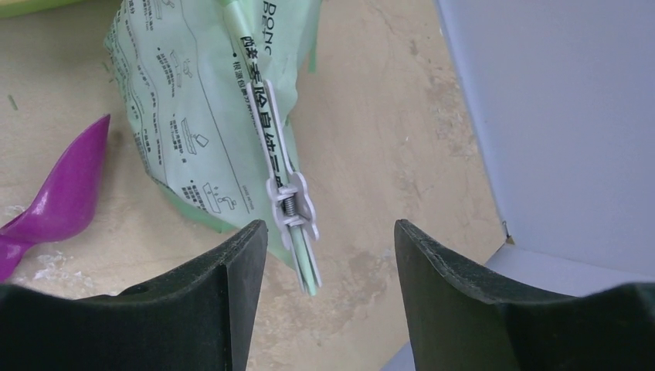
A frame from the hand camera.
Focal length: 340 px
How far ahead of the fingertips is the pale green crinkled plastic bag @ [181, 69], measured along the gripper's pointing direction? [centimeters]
11.1

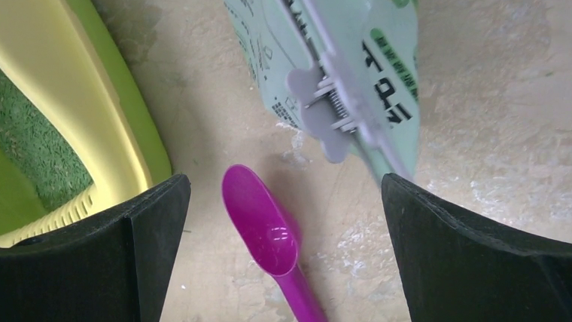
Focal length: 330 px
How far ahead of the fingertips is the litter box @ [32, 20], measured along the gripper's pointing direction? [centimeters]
18.8

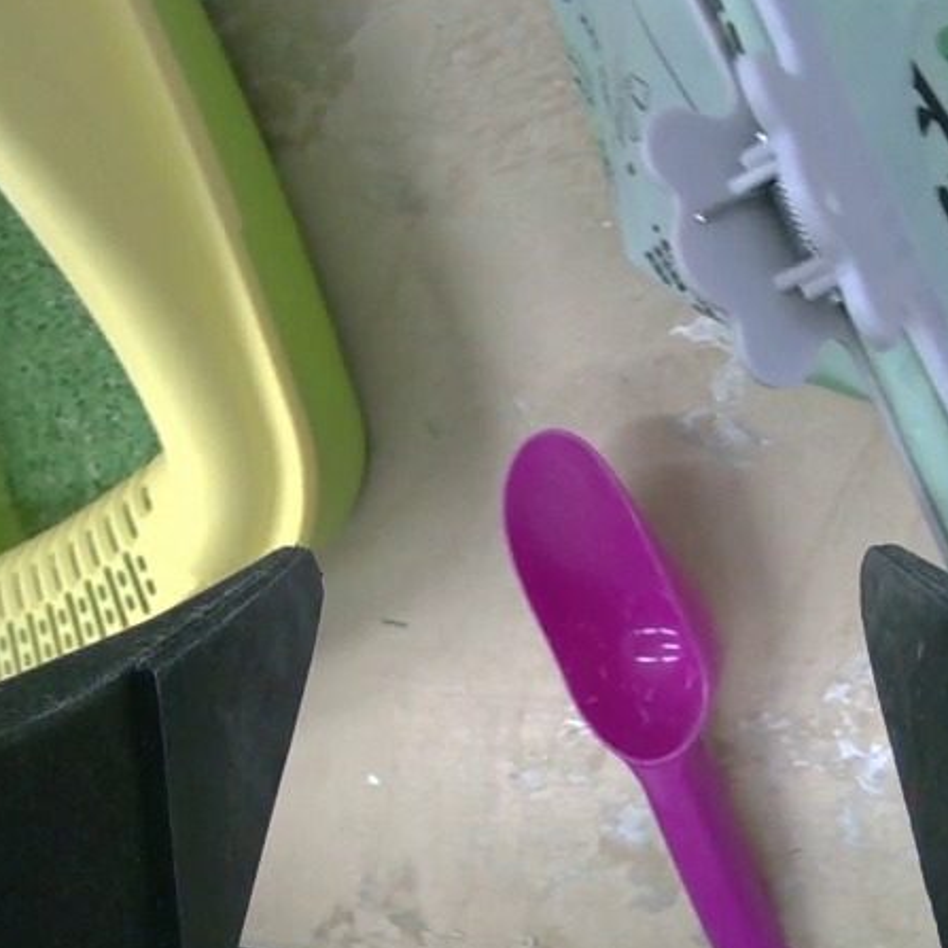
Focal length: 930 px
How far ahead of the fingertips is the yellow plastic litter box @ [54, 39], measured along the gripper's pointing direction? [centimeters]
21.6

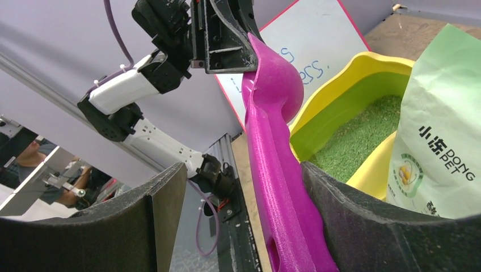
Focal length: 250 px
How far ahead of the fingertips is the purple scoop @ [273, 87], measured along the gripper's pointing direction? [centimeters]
5.0

